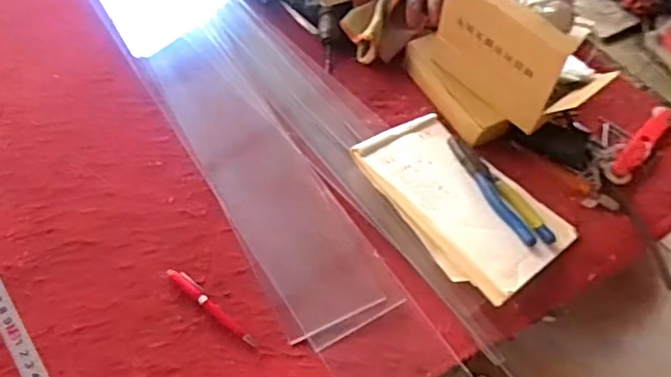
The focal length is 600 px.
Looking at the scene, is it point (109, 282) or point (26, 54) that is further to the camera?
point (26, 54)

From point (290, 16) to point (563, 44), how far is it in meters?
0.427

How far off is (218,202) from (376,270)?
0.729 ft

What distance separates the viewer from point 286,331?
2.246 ft

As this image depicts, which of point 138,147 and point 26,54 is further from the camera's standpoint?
point 26,54

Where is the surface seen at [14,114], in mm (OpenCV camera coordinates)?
(-464, -107, 806)

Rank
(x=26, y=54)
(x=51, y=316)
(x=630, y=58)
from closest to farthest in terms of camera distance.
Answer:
(x=51, y=316) < (x=26, y=54) < (x=630, y=58)

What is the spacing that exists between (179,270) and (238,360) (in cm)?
13.3

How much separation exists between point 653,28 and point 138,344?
2338mm

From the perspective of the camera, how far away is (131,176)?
776 millimetres

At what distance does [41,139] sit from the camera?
2.551 ft

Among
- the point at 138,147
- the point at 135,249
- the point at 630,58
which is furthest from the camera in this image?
the point at 630,58

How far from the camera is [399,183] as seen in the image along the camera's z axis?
30.33 inches

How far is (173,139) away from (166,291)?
23.1cm

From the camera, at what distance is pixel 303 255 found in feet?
2.440

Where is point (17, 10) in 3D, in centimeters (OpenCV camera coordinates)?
(-55.0, -30.8, 96.5)

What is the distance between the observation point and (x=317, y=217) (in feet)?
2.532

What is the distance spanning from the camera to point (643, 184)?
0.869 m

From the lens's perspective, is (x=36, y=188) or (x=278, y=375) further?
(x=36, y=188)

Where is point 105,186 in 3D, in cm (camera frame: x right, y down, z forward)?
(-30.7, -0.3, 76.2)

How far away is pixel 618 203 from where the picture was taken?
2.748ft

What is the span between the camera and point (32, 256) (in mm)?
687

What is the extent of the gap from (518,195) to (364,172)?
0.670 ft
